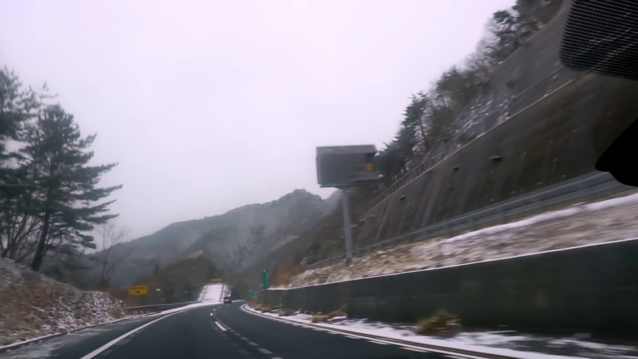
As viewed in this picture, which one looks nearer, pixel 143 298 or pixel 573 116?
pixel 573 116

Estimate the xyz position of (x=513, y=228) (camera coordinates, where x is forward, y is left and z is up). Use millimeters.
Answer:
(22892, -7158, -1793)

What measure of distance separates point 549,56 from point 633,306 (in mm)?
38875

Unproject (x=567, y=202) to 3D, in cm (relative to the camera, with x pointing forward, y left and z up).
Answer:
(2244, -898, -85)

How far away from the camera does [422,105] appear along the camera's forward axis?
7661cm

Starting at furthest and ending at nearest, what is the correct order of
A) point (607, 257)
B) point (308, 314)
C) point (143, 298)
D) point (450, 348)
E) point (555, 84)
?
point (143, 298) → point (555, 84) → point (308, 314) → point (450, 348) → point (607, 257)

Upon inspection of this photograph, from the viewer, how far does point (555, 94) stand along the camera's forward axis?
117 ft

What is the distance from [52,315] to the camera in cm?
3177

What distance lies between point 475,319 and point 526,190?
69.0 feet

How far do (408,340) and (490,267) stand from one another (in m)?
2.55

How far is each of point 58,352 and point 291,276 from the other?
41.8m

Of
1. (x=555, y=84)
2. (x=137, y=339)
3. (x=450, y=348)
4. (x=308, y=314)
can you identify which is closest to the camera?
(x=450, y=348)

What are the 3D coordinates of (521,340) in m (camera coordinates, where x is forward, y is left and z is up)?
(11.46, -3.75, -2.97)

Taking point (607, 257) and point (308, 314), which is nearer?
point (607, 257)

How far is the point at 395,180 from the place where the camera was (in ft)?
256

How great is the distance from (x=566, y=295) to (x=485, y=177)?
3002 centimetres

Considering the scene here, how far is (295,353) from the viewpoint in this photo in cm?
1310

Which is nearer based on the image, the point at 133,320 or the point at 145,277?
the point at 133,320

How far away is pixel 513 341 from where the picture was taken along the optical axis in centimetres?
1154

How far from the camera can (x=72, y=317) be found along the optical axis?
34892 millimetres

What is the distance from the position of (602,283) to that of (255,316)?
27705 mm

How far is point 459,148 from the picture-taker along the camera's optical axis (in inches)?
1932

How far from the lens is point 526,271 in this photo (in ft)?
39.1
